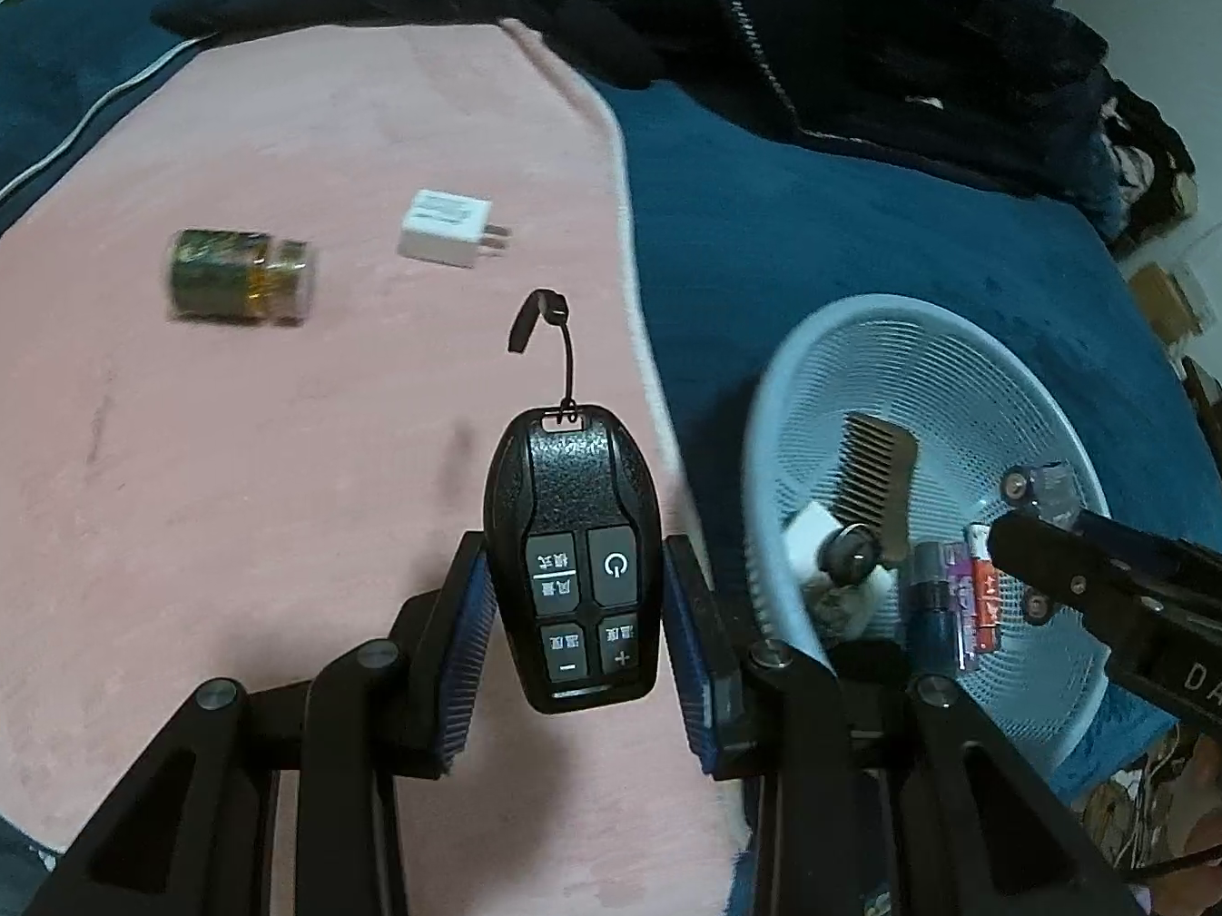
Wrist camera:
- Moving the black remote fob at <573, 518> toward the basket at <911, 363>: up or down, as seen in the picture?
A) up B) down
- A
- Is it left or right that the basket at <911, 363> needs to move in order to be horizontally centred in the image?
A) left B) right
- A
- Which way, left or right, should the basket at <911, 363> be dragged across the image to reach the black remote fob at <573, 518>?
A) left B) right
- A
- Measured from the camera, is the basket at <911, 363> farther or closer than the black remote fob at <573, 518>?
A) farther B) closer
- A
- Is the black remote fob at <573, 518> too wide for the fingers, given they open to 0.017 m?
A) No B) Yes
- B
